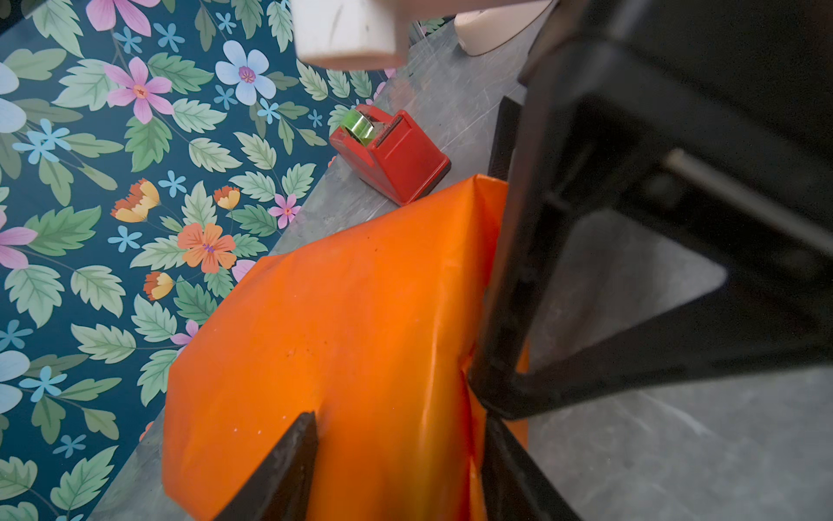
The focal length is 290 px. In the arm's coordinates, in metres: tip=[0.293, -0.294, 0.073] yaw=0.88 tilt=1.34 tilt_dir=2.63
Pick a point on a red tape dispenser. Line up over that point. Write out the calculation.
Red tape dispenser: at (391, 153)
Going straight down, the gripper lands at: (397, 431)
Offset right in the image ≈ -0.007 m
Offset up in the image ≈ 0.209 m
Image right, in the arm's axes = (cos(yaw), sin(yaw)) = (cos(0.88), sin(0.88)) = (0.637, 0.771)
Image up, in the arm's axes = (-sin(yaw), cos(yaw)) = (-0.771, 0.637)
Move = offset right · image right + offset up · image up = -0.007 · (0.637, 0.771) + 0.209 · (-0.771, 0.637) = (-0.166, 0.128) m
Goal = tip + move = (0.293, -0.294) + (-0.166, 0.128) = (0.127, -0.166) m
Length of the move = √((-0.166)² + 0.128²) = 0.210 m
Lined up already (within 0.02 m)? 0.210 ≥ 0.02, so no
